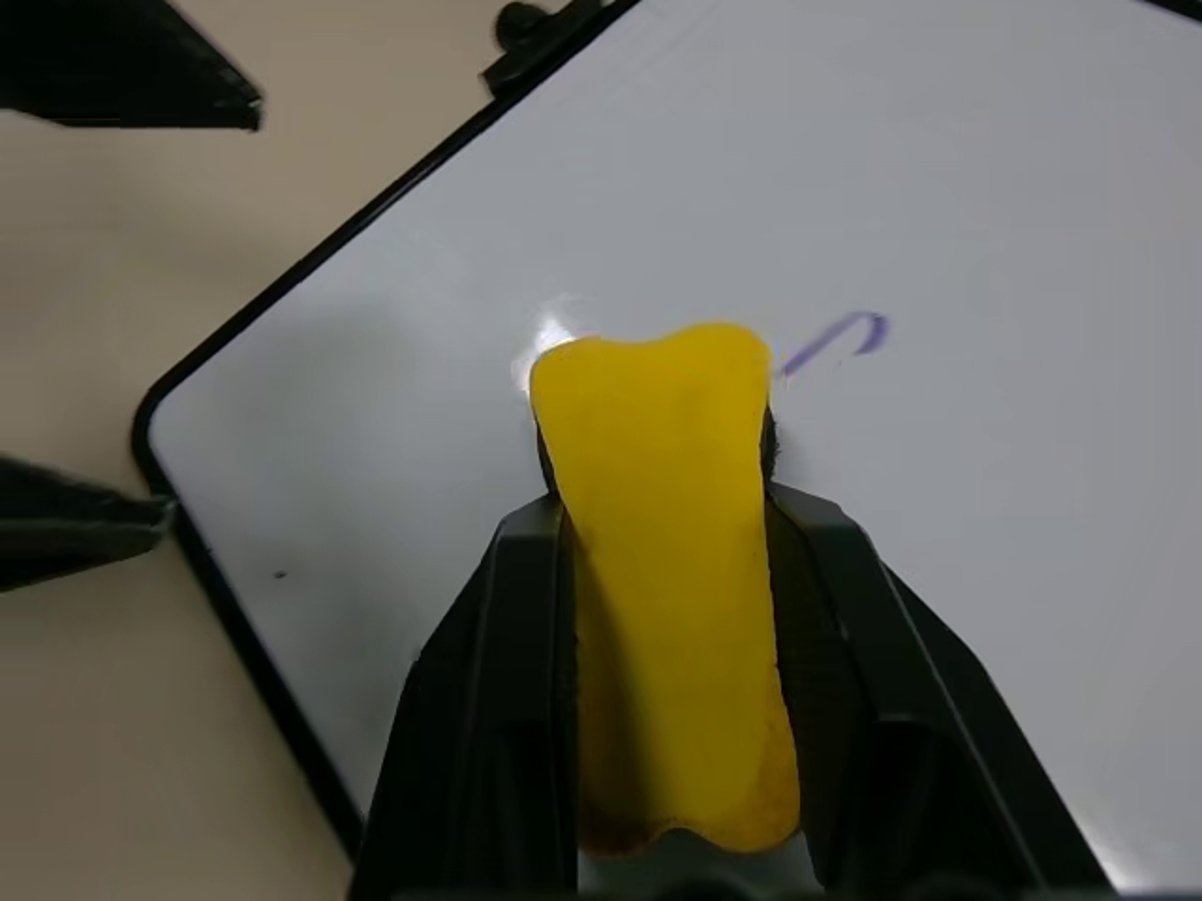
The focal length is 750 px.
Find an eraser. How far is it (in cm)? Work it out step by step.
Pixel: (669, 547)
Edges: (647, 342), (682, 831)
Apparent span = √((682 - 647)² + (831 - 342)²) = 490 px
Actual span ≈ 6.2 cm
Distance from the camera = focal length × actual span / apparent span = 750 × 6.2 / 490 = 9.5 cm
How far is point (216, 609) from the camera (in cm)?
12.3
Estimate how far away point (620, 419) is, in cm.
9.9
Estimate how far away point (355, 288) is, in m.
0.143
